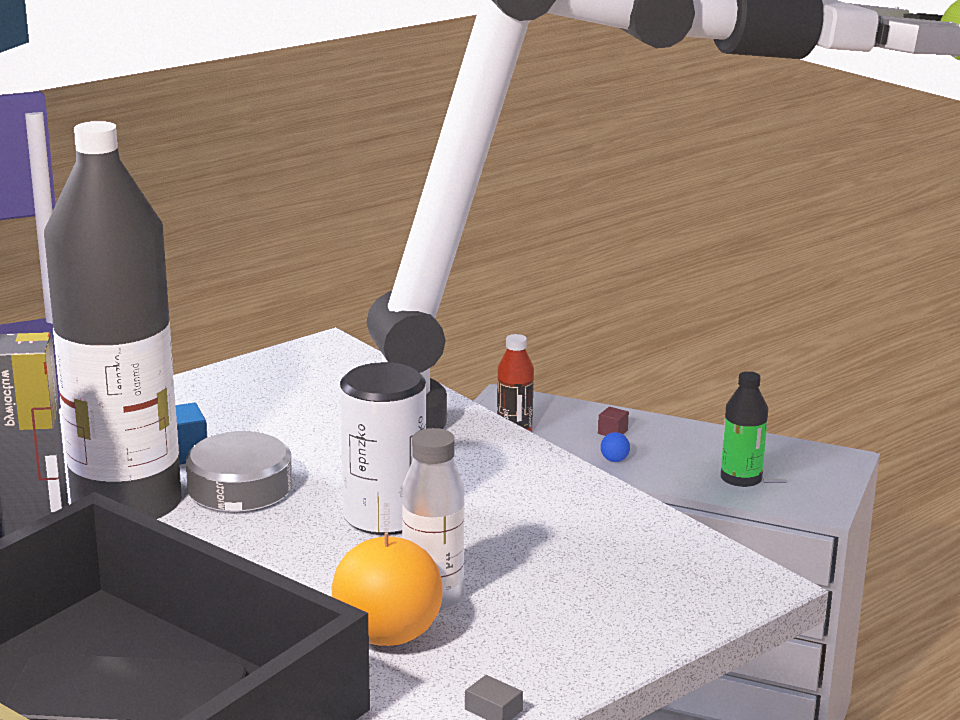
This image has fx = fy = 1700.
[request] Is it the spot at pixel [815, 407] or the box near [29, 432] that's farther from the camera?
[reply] the spot at pixel [815, 407]
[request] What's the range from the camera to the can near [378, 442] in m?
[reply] roughly 1.29 m
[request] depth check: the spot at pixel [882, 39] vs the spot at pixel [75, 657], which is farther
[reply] the spot at pixel [882, 39]
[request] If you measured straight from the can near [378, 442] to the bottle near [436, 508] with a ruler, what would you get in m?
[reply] roughly 0.11 m
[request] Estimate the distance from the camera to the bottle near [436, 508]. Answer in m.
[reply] roughly 1.19 m
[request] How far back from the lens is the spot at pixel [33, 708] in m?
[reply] roughly 1.09 m
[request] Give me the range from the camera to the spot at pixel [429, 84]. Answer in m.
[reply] roughly 6.03 m
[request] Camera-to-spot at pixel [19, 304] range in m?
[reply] roughly 4.12 m
